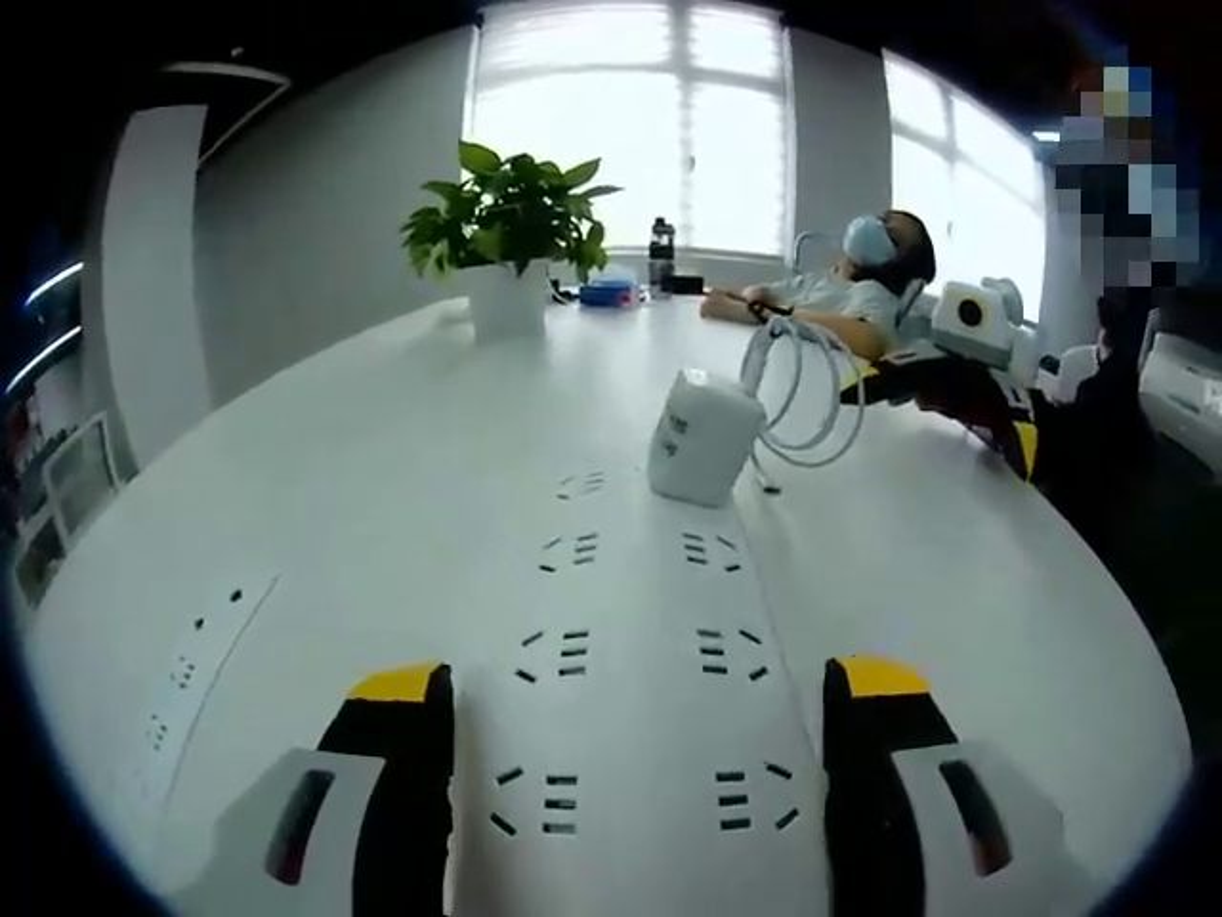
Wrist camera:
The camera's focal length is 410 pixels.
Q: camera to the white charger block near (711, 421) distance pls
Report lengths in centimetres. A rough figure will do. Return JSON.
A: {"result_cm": 15}
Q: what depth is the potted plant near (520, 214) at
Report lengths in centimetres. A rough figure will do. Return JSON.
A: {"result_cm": 50}
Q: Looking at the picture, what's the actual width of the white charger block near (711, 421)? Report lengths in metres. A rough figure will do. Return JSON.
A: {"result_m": 0.04}
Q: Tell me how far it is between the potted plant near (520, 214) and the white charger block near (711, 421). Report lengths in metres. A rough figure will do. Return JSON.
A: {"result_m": 0.54}
